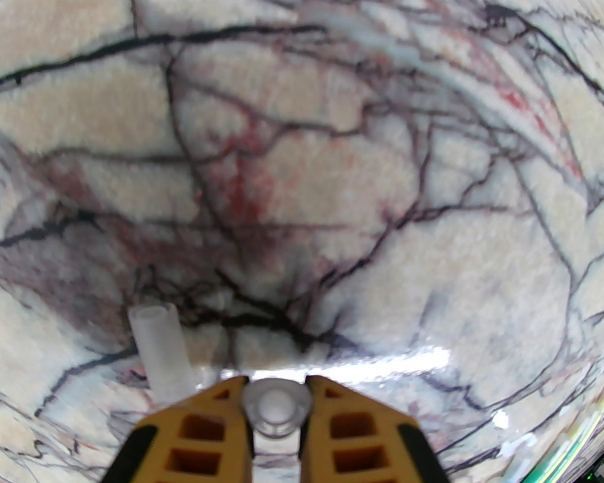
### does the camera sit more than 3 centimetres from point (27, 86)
yes

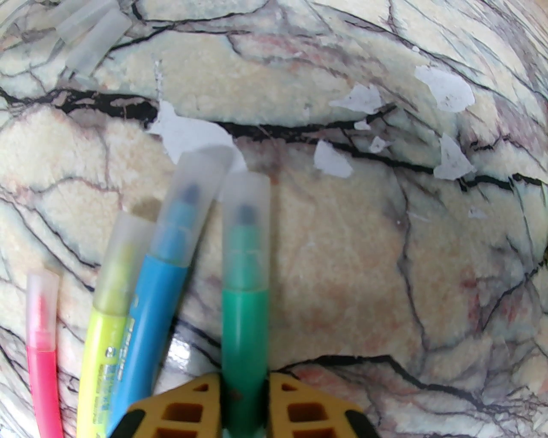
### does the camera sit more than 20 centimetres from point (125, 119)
no

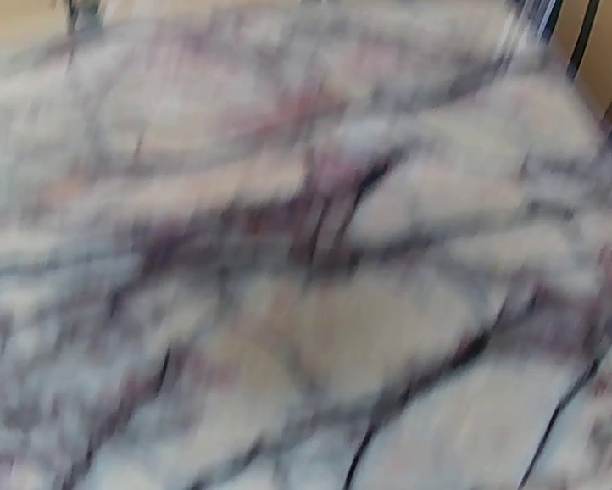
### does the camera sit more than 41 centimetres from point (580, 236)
no

